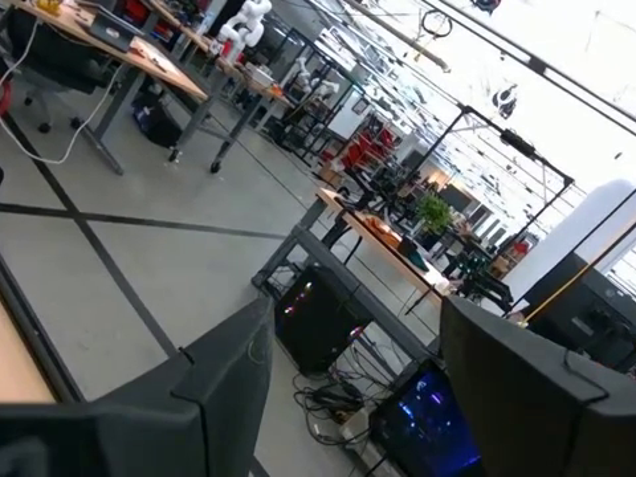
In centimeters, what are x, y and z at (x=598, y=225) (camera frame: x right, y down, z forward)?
(216.8, -9.8, 328.5)

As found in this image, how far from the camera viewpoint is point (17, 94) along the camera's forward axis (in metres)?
2.927

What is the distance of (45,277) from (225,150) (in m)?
2.936

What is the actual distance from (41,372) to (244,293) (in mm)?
2295

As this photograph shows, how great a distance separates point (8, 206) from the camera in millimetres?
2004

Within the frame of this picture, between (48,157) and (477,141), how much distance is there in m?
3.351

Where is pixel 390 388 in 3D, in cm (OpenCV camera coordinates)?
(39.8, 83.0, 234.5)

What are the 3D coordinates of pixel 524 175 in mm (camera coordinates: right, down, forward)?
(1773, -542, 3667)

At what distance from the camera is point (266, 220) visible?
4164 mm

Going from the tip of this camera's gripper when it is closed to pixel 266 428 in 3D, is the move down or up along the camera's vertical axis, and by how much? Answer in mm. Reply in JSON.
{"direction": "down", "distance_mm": 851}

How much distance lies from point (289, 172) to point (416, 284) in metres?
3.266

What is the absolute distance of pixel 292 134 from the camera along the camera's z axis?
5.464 m

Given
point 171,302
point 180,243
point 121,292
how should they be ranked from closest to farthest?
point 121,292
point 171,302
point 180,243

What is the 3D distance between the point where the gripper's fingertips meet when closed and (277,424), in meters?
2.090

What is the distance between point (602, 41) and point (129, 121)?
4185 millimetres

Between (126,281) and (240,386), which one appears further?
(126,281)

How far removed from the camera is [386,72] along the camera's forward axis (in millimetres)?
4944

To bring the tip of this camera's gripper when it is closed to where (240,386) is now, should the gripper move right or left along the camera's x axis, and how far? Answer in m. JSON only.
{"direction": "left", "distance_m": 0.023}

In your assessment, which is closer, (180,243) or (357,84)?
(180,243)

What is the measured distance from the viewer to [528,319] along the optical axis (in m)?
2.307

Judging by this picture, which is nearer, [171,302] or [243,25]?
[171,302]

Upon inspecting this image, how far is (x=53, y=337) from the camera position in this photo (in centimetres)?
160.1

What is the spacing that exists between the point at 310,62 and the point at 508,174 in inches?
111.98

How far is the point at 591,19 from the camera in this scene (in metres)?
3.555

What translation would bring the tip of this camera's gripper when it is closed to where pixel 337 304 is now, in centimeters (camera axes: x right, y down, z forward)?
(10.0, 35.6, 233.3)

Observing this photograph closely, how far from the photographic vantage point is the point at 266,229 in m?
3.970

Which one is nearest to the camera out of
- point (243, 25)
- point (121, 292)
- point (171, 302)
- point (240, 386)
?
point (240, 386)
